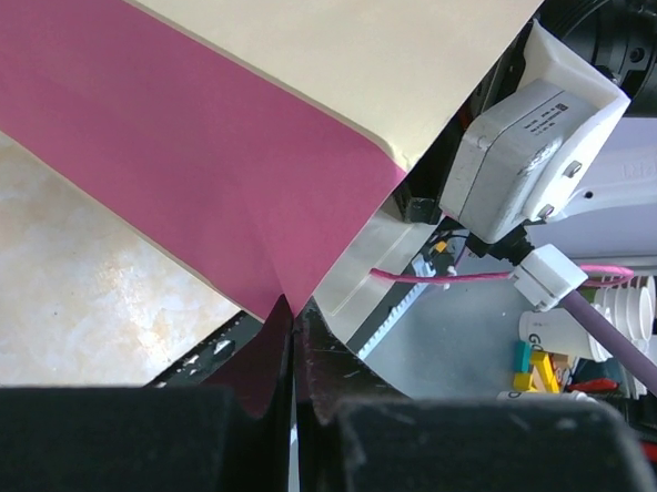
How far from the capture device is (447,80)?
0.104m

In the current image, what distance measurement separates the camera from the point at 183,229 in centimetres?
14.1

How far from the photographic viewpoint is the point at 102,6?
10.5 cm

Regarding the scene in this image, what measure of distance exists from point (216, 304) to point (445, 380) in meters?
0.385

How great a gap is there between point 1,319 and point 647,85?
0.349m

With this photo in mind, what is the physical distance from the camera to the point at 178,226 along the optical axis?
5.56 inches

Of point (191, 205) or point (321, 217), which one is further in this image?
point (191, 205)

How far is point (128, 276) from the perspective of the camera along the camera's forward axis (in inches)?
12.96

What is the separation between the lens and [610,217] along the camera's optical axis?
815 millimetres

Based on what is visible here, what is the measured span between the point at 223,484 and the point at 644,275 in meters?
0.989

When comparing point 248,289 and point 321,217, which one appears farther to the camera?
point 248,289

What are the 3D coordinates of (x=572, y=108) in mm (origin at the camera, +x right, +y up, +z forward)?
(77, 44, 156)

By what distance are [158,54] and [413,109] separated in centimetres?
5.7

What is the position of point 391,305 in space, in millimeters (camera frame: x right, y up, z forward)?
(71, -69, 562)

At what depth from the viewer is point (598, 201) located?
490mm

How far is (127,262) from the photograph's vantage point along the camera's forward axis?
1.078 feet

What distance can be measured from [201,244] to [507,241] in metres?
0.106

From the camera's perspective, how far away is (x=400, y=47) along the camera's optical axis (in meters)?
0.104

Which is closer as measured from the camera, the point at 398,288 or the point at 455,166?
the point at 455,166

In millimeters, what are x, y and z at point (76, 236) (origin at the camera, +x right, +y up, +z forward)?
(-166, 6, 303)

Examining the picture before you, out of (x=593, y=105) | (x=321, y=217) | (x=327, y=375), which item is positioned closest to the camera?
(x=327, y=375)

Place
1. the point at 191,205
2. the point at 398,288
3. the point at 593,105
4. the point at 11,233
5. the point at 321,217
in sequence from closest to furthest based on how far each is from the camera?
the point at 321,217 < the point at 191,205 < the point at 593,105 < the point at 11,233 < the point at 398,288

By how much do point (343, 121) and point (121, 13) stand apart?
0.187 ft
